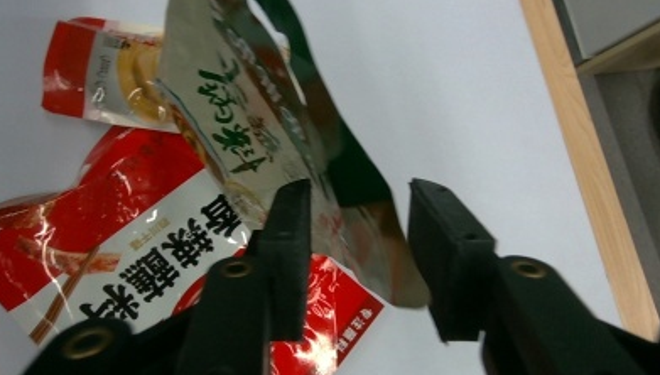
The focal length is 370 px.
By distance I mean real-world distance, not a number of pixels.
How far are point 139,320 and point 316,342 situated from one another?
11.2 centimetres

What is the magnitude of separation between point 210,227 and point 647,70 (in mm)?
1994

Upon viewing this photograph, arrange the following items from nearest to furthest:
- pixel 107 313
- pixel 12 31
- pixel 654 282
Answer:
pixel 107 313
pixel 12 31
pixel 654 282

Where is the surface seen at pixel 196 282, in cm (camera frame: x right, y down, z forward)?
(-8.6, 6.1, 23.6)

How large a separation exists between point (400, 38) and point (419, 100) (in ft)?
0.211

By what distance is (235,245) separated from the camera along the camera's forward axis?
0.252m

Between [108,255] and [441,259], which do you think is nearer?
[441,259]

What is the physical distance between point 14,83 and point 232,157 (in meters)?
0.180

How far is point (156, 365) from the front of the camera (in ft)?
0.198

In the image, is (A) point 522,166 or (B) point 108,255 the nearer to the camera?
(B) point 108,255

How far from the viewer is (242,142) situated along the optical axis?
15.3cm

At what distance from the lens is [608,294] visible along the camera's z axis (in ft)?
1.207

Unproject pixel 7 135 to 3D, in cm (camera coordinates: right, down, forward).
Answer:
(-19.9, -3.2, 22.4)

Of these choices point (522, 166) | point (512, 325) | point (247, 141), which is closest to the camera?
point (512, 325)

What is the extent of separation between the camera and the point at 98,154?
225 mm

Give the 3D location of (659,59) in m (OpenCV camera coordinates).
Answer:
(1.289, -0.500, 1.425)

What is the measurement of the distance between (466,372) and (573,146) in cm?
29.2

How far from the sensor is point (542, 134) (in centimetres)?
38.4

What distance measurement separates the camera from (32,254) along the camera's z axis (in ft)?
0.657

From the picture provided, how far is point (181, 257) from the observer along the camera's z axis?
0.236 meters

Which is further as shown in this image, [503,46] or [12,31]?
[503,46]

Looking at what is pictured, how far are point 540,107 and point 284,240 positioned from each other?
1.340 ft

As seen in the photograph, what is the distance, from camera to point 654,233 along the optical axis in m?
1.337
